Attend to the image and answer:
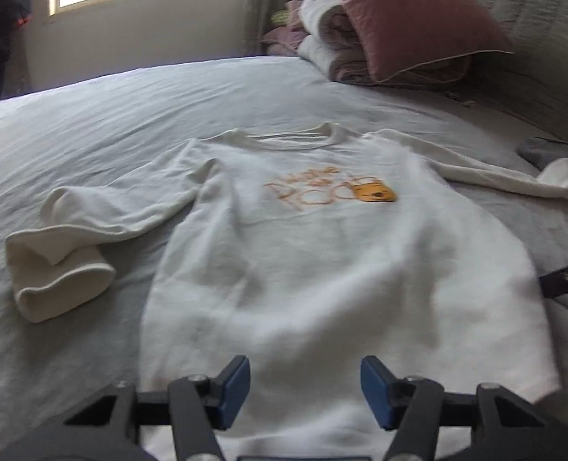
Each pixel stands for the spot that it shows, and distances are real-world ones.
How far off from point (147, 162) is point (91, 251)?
199 mm

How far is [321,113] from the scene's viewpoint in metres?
0.62

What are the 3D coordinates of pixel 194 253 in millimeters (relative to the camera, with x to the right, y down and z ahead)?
(-68, 17, 255)

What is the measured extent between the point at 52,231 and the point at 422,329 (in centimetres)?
28.9

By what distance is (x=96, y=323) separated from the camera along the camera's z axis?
206mm

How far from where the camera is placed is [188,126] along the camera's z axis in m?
0.55

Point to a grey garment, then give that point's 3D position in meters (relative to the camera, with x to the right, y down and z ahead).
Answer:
(544, 150), at (0.482, -0.173, 0.505)

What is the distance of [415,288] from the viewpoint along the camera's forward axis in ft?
0.78

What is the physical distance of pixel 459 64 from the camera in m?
0.93

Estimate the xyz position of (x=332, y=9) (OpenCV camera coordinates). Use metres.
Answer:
(0.128, -0.662, 0.864)

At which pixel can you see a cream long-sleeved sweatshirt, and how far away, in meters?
[331,251], 0.275 meters

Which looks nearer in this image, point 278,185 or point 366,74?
point 278,185

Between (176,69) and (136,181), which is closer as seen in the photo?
(136,181)

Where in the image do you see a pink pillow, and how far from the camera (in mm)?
(405, 16), 720 mm

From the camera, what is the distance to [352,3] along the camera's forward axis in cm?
80.2

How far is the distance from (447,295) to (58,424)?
0.25 metres

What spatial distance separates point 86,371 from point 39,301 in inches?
2.82

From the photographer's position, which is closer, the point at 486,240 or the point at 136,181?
the point at 486,240

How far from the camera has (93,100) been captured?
81.4cm

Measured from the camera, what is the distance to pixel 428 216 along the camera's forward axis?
1.072 feet
